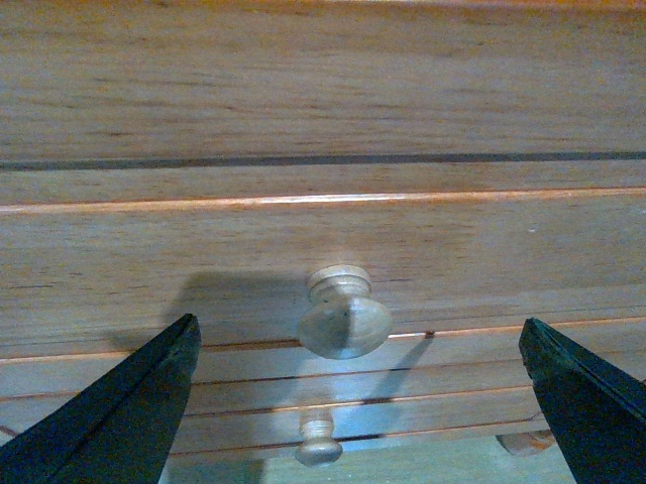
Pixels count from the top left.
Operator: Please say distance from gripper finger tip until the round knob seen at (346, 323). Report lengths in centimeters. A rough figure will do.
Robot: Roughly 1 cm.
